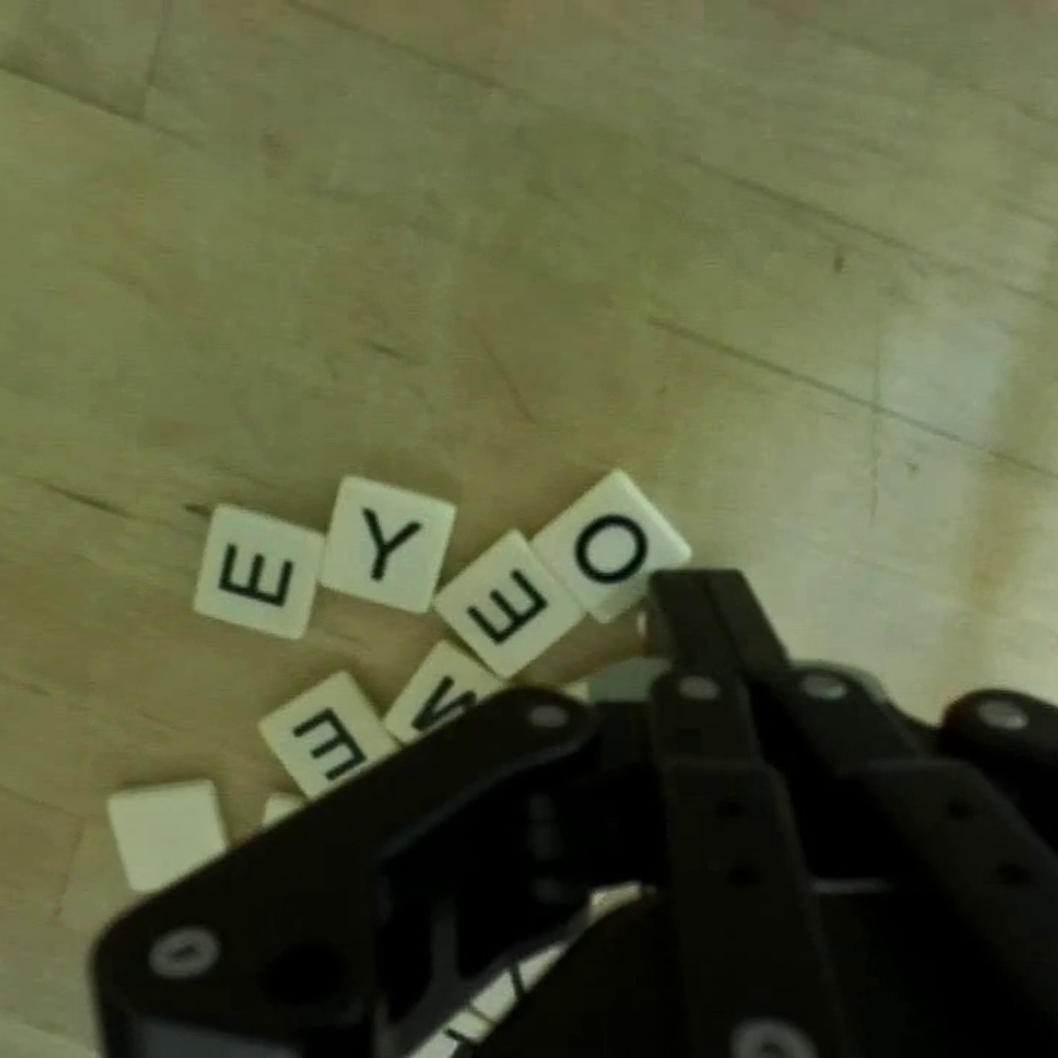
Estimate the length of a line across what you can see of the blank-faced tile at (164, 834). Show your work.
Physical size ≈ 2.0 cm
Edge pixels: (115, 847), (222, 820)
Size in pixels = sqrt((222 - 115)^2 + (847 - 820)^2) = 110 px
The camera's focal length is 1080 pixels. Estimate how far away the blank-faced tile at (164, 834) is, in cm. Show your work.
Distance from the camera = focal length * physical size / size in pixels = 1080 * 2.0 / 110 = 19.6 cm
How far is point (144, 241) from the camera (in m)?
0.167
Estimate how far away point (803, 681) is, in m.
0.129
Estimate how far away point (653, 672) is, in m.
0.150
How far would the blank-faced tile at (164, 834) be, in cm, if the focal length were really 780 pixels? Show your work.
Distance from the camera = focal length * physical size / size in pixels = 780 * 2.0 / 110 = 14.2 cm
